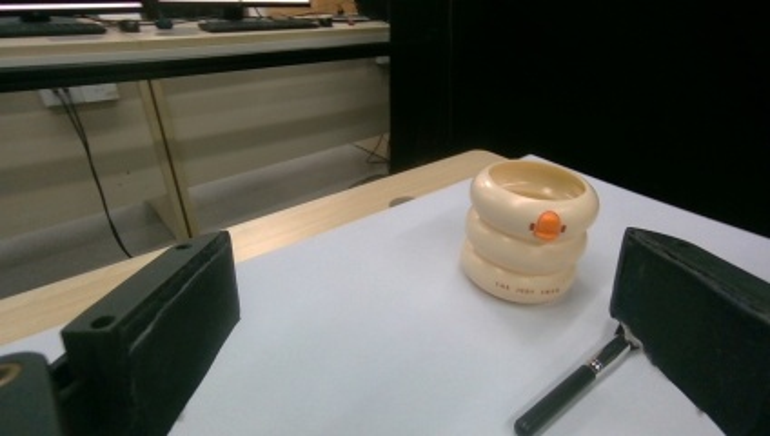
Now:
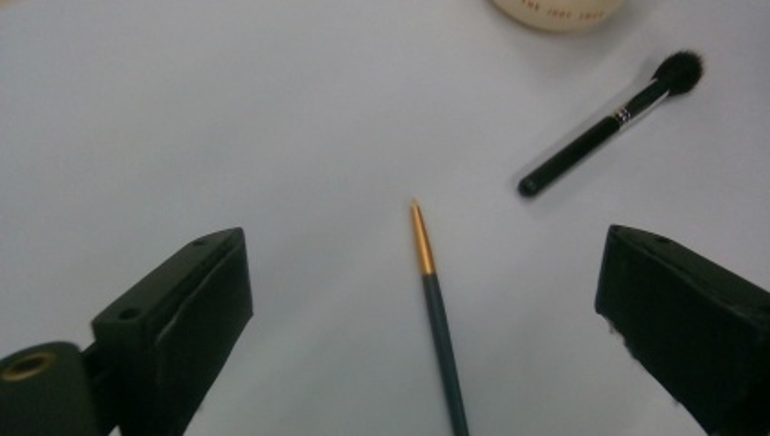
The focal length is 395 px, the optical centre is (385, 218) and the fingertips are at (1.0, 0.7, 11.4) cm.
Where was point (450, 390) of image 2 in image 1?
out of view
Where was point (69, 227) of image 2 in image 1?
out of view
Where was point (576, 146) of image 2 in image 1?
[559, 391]
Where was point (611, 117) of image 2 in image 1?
[585, 365]
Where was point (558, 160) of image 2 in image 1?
[545, 403]
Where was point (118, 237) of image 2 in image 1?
out of view
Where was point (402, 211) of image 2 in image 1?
out of view
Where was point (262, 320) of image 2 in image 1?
out of view
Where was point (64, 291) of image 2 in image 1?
out of view
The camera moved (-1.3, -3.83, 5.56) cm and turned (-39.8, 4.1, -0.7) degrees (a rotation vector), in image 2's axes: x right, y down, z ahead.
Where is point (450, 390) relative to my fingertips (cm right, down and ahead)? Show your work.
In image 1: out of view, so can't triangulate
Estimated depth: about 17.7 cm
Right of the camera = (x - centre x) * depth / focal length = (450 - 385) * 17.7 / 395 = 2.9 cm
Down from the camera = (y - centre y) * depth / focal length = (390 - 218) * 17.7 / 395 = 7.7 cm
Offset = (right, down, depth) - fingertips = (2.9, 7.7, 17.7) - (1.0, 0.7, 11.4) = (1.9, 7.0, 6.3) cm
Would the fingertips close on that exact spot? no
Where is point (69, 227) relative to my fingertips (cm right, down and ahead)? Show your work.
In image 1: out of view, so can't triangulate
Estimated depth: about 18.5 cm
Right of the camera: about -15.0 cm
Down from the camera: about 0.4 cm
Offset = (right, down, depth) - fingertips = (-15.0, 0.4, 18.5) - (1.0, 0.7, 11.4) = (-16.0, -0.3, 7.1) cm
Would the fingertips close on that exact spot? no
